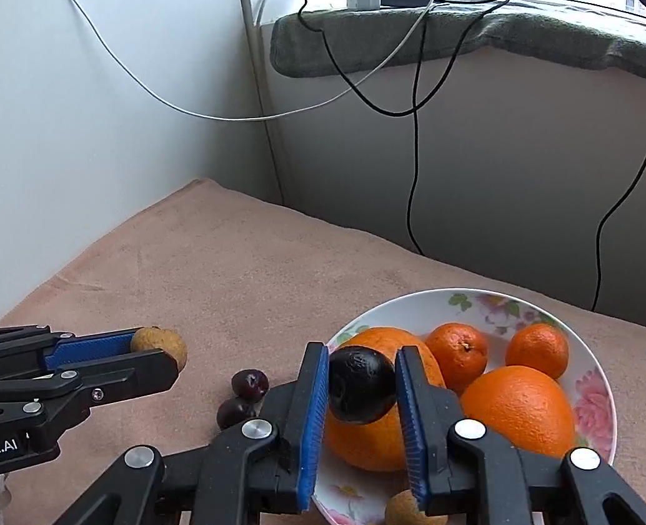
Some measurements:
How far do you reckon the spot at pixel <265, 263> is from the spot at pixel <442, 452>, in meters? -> approximately 0.293 meters
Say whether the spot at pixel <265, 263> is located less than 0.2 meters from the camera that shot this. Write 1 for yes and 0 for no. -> 0
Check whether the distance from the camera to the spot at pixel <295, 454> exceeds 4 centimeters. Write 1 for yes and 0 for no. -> 1
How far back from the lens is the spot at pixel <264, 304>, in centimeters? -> approximately 31.1 centimeters
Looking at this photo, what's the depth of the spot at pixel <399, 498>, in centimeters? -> approximately 14.3 centimeters
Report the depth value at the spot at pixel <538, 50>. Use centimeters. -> approximately 27.3 centimeters
